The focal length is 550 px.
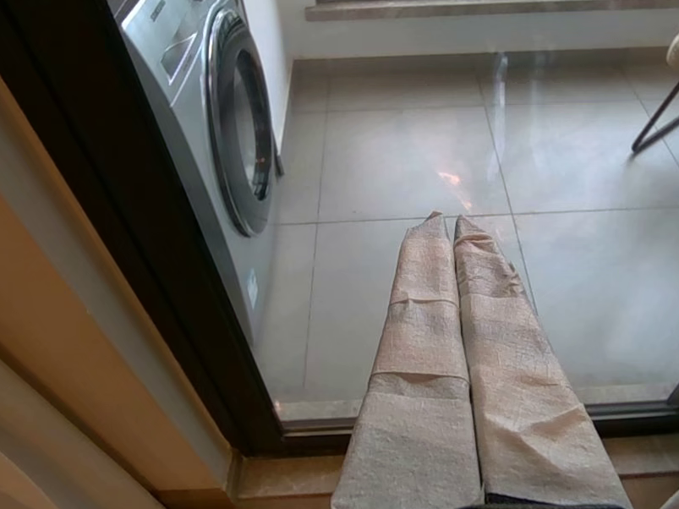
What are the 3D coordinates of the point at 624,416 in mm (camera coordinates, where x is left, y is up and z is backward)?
(-594, -338, -1074)

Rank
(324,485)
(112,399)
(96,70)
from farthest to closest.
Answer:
1. (324,485)
2. (112,399)
3. (96,70)

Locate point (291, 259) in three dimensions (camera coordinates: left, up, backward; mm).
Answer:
(120, -21, -1519)

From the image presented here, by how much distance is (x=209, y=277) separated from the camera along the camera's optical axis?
2.458 ft

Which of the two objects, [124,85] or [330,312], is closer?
[124,85]

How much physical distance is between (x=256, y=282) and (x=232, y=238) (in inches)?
8.99

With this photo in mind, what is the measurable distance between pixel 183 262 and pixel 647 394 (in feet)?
3.263

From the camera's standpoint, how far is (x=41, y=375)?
0.772 m

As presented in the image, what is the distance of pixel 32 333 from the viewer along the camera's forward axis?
70.2 cm

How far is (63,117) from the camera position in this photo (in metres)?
0.571

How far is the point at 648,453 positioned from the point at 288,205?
3.682ft

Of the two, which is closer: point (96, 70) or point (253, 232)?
point (96, 70)

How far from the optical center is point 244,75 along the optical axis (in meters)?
1.245

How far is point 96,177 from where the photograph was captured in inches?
24.61

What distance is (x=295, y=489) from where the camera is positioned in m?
1.121

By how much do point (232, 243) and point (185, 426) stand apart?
1.175 feet

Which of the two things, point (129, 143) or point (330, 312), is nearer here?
point (129, 143)

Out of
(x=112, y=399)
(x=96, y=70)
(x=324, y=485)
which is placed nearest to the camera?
(x=96, y=70)

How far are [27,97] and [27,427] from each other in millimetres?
445

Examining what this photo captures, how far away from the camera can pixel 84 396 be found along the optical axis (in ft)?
2.651

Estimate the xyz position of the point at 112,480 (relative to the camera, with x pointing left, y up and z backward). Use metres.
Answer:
(0.361, -0.366, -0.927)

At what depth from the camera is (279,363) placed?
4.346ft

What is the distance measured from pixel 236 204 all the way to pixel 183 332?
1.114 ft
